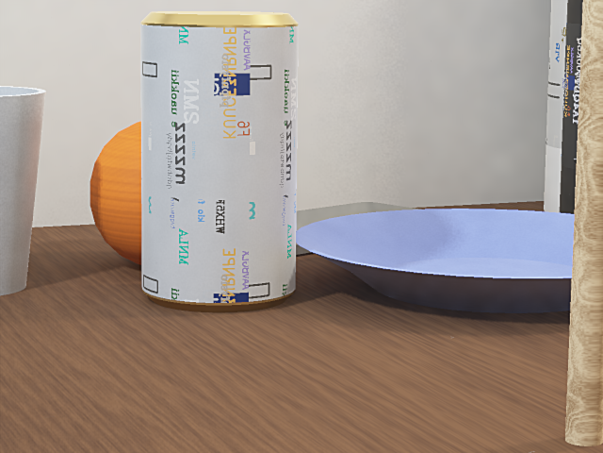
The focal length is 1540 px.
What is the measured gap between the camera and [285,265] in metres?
0.647

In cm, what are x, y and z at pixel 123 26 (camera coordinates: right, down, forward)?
(-9.8, -11.0, 84.7)

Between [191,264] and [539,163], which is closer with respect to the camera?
[191,264]

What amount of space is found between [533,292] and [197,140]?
0.149 metres

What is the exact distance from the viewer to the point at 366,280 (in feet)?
2.187

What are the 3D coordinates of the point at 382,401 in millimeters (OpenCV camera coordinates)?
(27, 58, 507)

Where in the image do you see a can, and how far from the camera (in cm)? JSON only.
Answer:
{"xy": [219, 159], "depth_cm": 62.2}

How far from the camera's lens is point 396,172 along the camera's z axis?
3.034 ft

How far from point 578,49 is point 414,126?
0.155m

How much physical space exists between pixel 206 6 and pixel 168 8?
0.023 m

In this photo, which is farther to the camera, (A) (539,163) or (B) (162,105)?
(A) (539,163)

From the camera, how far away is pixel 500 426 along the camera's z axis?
1.578ft

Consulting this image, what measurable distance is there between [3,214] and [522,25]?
40.6cm

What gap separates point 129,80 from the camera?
0.853 meters

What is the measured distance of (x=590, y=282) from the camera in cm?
45.3

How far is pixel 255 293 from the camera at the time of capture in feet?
2.086

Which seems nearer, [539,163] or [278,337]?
[278,337]

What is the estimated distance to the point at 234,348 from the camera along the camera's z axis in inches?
22.68
